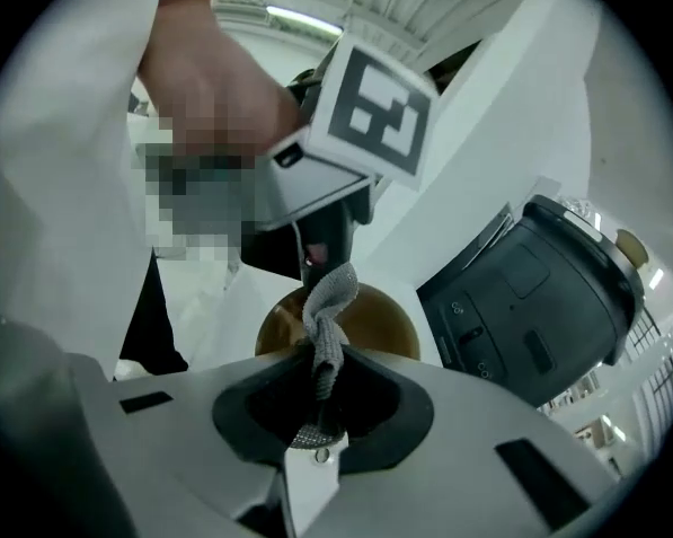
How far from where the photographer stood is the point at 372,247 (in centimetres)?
48.5

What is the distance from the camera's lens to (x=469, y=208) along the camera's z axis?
1.233 ft

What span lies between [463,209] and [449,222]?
0.054 m

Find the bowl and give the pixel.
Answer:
(381,317)

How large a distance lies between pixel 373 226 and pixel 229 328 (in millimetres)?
474

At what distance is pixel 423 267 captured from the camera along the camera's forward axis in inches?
20.02

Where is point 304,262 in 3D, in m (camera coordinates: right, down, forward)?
(-0.022, -0.005, 0.119)

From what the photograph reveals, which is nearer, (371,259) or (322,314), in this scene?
(322,314)

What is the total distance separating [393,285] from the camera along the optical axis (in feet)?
1.688

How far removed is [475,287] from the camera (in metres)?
0.512

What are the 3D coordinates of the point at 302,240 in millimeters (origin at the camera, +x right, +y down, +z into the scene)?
(-23, -19, 112)

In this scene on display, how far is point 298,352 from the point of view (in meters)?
0.072

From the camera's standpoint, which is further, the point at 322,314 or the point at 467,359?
the point at 467,359

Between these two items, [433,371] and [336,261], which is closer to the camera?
[433,371]

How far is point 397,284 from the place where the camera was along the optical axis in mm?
527

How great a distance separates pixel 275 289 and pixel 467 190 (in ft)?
1.654

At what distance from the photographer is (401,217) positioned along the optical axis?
0.410m

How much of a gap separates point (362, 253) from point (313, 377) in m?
0.472
